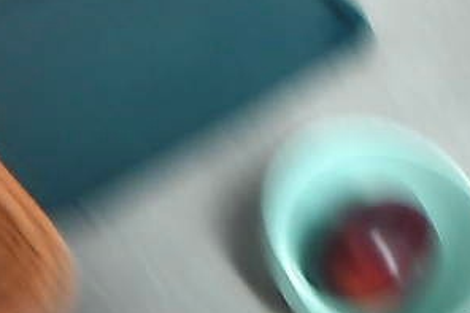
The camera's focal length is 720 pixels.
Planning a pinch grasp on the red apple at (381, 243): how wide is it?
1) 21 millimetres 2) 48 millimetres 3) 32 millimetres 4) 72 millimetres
2) 48 millimetres

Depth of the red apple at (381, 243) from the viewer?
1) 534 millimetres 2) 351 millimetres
2) 351 millimetres

